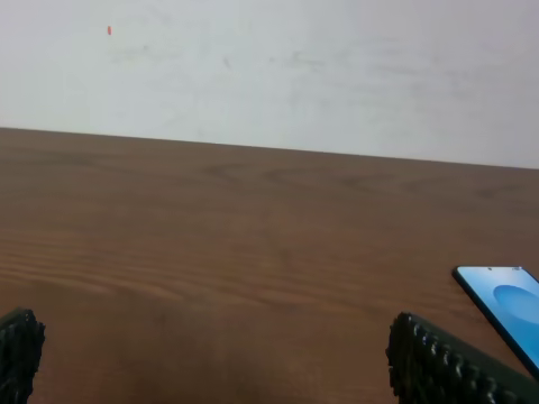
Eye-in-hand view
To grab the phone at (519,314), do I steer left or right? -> right
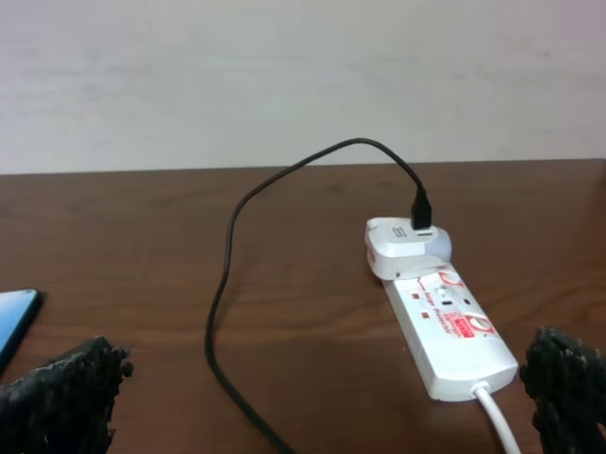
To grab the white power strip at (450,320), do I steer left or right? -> right
